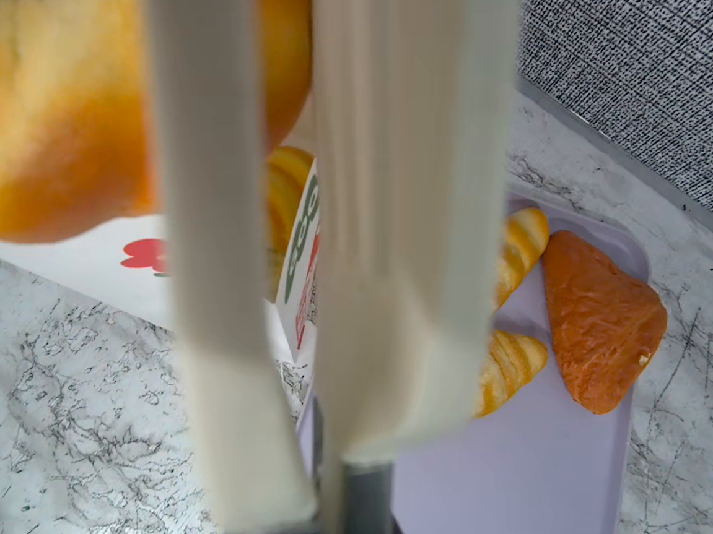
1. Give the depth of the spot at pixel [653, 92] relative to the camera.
I'd say 42.9 centimetres.
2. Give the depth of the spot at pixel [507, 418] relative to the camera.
I'd say 37.0 centimetres.
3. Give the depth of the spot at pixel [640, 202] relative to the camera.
I'd say 44.7 centimetres.
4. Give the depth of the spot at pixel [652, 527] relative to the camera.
I'd say 37.0 centimetres.
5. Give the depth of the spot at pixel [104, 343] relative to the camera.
I'd say 33.7 centimetres.
